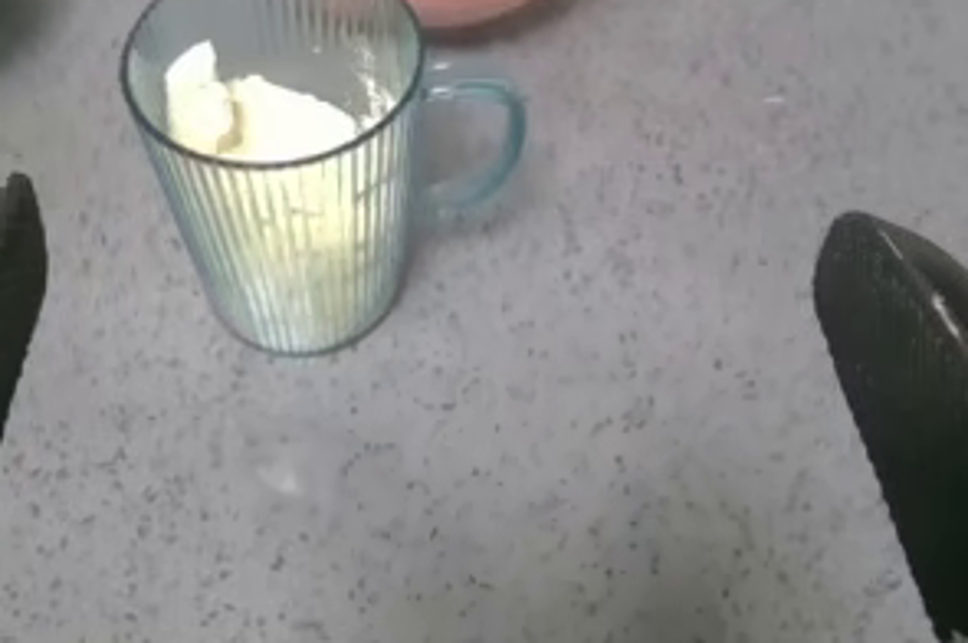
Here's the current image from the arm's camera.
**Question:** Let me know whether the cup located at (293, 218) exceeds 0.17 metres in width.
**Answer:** no

